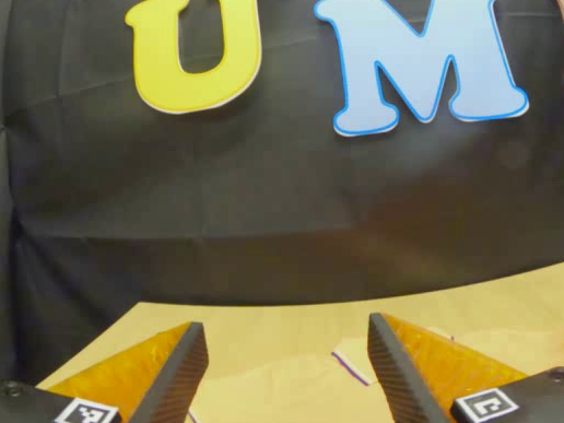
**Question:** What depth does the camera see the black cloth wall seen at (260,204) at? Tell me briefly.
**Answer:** Its depth is about 27.8 in.

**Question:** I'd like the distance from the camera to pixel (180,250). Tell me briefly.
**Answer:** Somewhere near 30.1 in.

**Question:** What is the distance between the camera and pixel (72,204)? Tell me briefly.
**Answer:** Estimated at 31.2 in.

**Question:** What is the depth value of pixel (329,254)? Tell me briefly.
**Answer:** About 28.0 in.

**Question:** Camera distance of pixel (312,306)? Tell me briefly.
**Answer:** It's roughly 28.0 in from the lens.

